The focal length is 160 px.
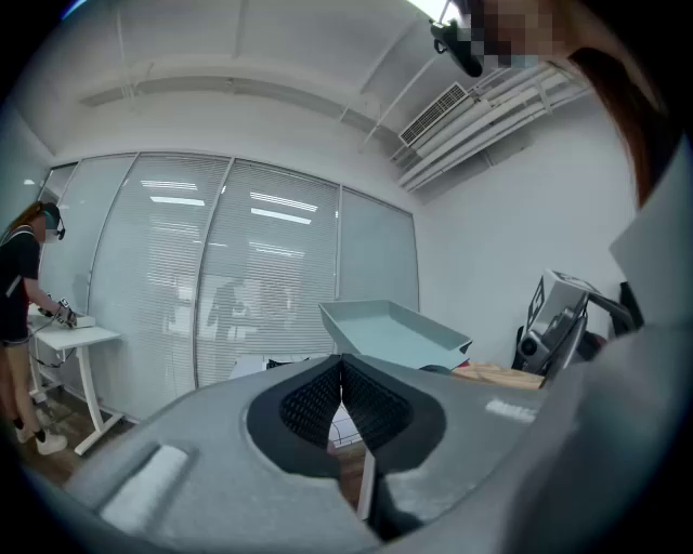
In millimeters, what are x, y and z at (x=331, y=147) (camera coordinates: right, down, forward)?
(-164, -1448, 1582)

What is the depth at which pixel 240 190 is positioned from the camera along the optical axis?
3.650 ft

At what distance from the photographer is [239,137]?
1.128 m

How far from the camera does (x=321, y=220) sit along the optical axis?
1.390 metres

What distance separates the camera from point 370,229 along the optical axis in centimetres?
161.3

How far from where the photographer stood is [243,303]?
102.4 cm

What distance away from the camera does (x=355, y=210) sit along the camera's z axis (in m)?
1.570

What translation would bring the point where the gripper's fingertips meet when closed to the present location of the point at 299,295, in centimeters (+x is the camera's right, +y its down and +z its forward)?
(-36.4, 10.9, 109.9)

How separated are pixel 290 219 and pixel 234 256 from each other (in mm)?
532

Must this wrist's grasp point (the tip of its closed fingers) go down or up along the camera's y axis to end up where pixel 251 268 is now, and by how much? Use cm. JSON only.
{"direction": "up", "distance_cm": 9.5}

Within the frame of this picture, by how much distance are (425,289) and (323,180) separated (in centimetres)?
161.4

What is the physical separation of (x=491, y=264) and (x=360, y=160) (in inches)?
71.49

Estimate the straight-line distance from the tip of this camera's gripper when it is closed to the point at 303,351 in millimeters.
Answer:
1215

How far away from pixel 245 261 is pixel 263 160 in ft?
3.076

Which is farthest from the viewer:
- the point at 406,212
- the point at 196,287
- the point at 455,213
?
the point at 406,212

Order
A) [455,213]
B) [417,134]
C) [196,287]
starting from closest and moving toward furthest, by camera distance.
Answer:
[196,287]
[417,134]
[455,213]

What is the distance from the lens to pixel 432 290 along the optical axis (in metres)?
1.747

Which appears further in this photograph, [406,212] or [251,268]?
[406,212]

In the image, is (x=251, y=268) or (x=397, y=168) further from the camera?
(x=397, y=168)

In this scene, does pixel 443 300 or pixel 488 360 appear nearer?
pixel 488 360

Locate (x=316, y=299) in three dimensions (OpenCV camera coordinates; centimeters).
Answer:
(-23.2, 19.4, 126.4)

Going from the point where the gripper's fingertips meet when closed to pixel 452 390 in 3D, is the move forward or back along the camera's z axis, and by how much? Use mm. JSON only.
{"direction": "back", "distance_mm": 54}

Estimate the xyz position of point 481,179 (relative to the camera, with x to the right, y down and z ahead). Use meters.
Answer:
(1.471, -1.044, 1.328)

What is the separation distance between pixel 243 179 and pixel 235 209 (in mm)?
305

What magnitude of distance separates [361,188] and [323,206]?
514 mm

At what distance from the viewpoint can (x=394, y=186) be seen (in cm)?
191.2

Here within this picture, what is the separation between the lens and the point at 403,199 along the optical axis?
1.936 metres
